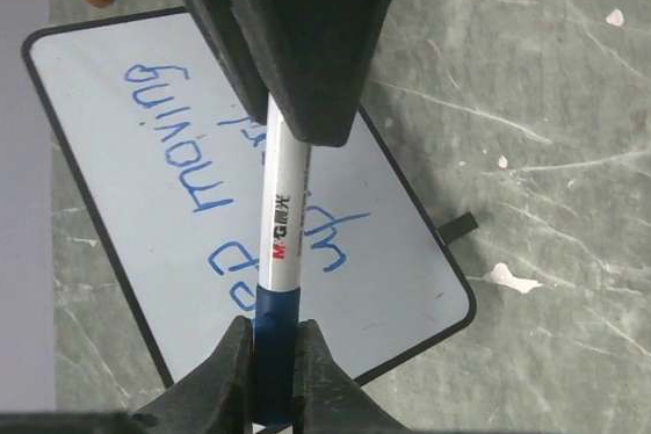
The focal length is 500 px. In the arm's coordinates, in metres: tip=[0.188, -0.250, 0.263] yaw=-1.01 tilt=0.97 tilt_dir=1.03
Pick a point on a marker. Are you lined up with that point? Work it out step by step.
Marker: at (288, 152)
Where the gripper would land if lowered vertically: (488, 275)
Error right in the picture ≈ 0.024 m, ignoring height (the point only appears left of the landing spot because of the viewpoint)
Error up in the picture ≈ 0.044 m
Picture right, in the arm's axes = (cos(yaw), sin(yaw)) = (cos(-1.01), sin(-1.01)) = (0.532, -0.847)
Picture up, in the arm's axes = (-sin(yaw), cos(yaw)) = (0.847, 0.532)
Move = error right · picture right + error up · picture up = 0.024 · (0.532, -0.847) + 0.044 · (0.847, 0.532) = (0.050, 0.003) m
Target = tip + move = (0.188, -0.250) + (0.050, 0.003) = (0.238, -0.247) m
Distance to move = √(0.050² + 0.003²) = 0.050 m
Lined up (within 0.02 m)? 0.050 ≥ 0.02, so no
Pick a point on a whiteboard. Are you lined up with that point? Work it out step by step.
Whiteboard: at (161, 142)
Where the gripper would land if lowered vertically: (488, 275)
Error right in the picture ≈ -0.171 m
Error up in the picture ≈ 0.086 m
Picture right, in the arm's axes = (cos(yaw), sin(yaw)) = (cos(-1.01), sin(-1.01)) = (0.532, -0.847)
Picture up, in the arm's axes = (-sin(yaw), cos(yaw)) = (0.847, 0.532)
Move = error right · picture right + error up · picture up = -0.171 · (0.532, -0.847) + 0.086 · (0.847, 0.532) = (-0.018, 0.191) m
Target = tip + move = (0.188, -0.250) + (-0.018, 0.191) = (0.170, -0.059) m
Distance to move = √((-0.018)² + 0.191²) = 0.192 m
Lined up (within 0.02 m)? 0.192 ≥ 0.02, so no
